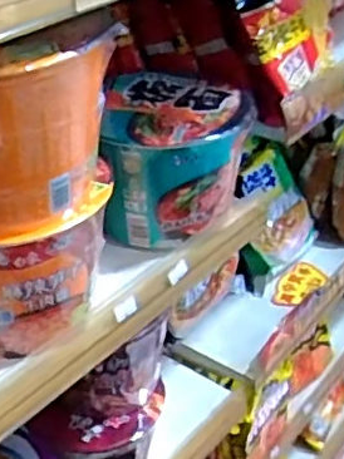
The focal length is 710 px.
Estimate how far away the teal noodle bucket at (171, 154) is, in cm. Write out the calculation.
Edge pixels: (160, 72), (160, 249)
True span ≈ 15.2 cm
Span in the image = 249 - 72 = 177 px
Depth = focal length * true span / span in the image = 710 * 15.2 / 177 = 61.0 cm
